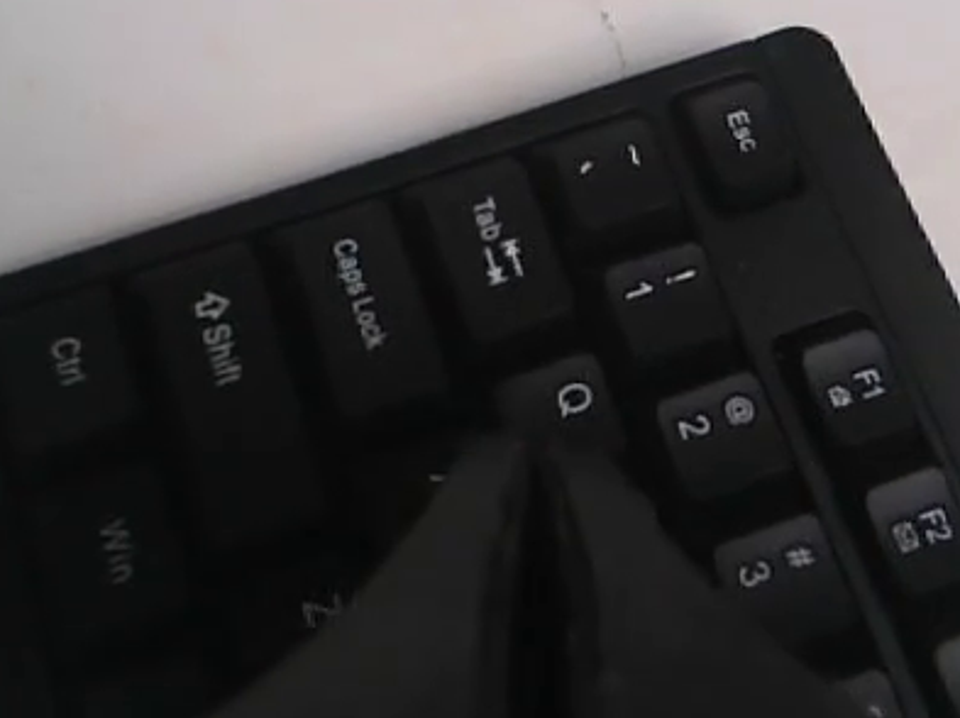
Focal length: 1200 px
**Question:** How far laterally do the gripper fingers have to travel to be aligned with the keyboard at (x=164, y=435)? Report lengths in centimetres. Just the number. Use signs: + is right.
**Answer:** -4.5

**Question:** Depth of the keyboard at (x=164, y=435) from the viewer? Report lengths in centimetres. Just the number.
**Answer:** 15.0

